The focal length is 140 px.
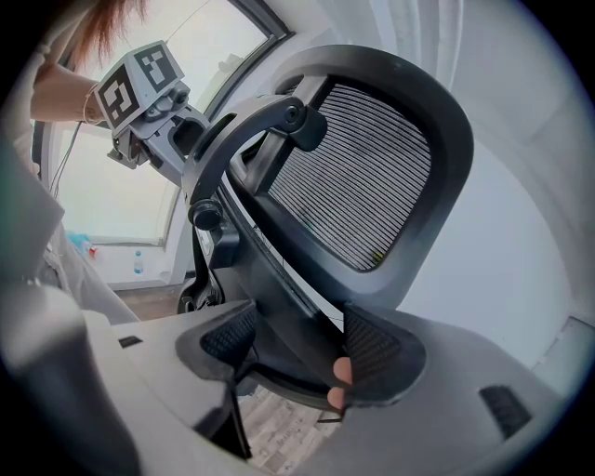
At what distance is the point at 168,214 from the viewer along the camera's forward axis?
718mm

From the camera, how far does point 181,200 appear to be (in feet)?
2.10

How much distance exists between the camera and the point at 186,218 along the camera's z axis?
60.6 cm

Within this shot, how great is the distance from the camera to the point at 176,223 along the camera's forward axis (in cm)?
67.2
